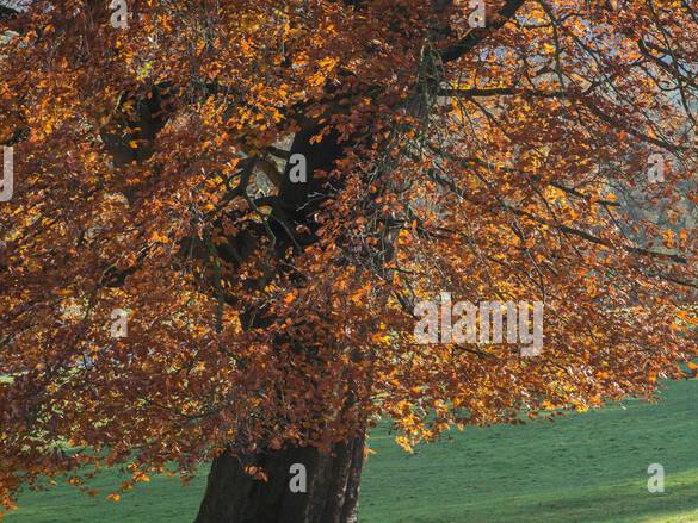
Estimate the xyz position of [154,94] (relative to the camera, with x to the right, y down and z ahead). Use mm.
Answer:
(-2158, -1854, 14160)

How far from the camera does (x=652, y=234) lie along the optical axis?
14843mm

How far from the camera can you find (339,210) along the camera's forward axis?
1258cm

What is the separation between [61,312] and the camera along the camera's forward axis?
12.1 meters

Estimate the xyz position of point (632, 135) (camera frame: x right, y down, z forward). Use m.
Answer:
(3.14, -1.40, 13.29)

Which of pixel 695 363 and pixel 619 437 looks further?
pixel 619 437

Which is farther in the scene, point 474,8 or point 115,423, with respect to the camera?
point 474,8

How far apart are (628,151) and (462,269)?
2.22 meters

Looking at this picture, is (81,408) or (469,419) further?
(469,419)

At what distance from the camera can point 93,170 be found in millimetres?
12809

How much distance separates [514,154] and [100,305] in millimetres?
5480

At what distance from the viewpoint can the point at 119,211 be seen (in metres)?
12.4

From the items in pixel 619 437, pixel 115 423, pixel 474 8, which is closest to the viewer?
pixel 115 423

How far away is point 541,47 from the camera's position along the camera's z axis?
14601 millimetres

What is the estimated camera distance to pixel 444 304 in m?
13.2

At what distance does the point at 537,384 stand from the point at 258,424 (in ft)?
10.8

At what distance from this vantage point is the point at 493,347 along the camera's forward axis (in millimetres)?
13833

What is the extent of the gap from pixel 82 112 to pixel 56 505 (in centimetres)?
2932

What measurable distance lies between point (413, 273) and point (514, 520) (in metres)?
19.2

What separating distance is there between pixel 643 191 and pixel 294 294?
14.0ft

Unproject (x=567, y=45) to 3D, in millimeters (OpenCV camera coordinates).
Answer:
(2628, -2586, 14624)

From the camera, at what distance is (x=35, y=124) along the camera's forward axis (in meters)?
12.5

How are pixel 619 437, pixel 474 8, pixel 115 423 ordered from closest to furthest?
pixel 115 423 → pixel 474 8 → pixel 619 437
